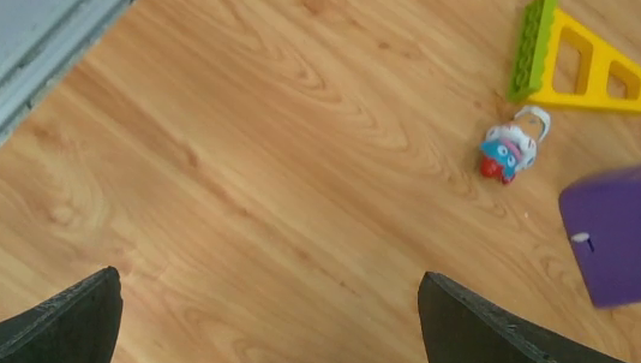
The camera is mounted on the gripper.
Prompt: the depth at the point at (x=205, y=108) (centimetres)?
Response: Roughly 40.3 cm.

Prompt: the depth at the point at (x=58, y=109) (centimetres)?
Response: Roughly 37.2 cm.

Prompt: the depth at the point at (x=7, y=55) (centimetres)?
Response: Roughly 38.4 cm.

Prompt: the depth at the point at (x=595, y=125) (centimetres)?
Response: Roughly 49.6 cm.

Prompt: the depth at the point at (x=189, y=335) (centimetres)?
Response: Roughly 35.9 cm.

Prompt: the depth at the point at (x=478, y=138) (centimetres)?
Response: Roughly 46.0 cm.

